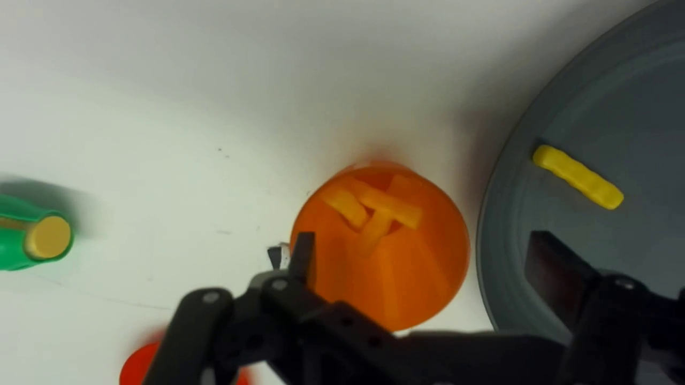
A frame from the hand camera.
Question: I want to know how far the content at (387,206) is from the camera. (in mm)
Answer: Roughly 174mm

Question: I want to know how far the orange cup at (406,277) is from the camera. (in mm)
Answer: Roughly 179mm

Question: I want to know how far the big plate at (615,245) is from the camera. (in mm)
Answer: Roughly 243mm

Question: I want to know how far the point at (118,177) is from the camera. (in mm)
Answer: Roughly 250mm

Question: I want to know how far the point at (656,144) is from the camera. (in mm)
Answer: Roughly 222mm

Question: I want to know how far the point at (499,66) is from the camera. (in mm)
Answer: Roughly 217mm

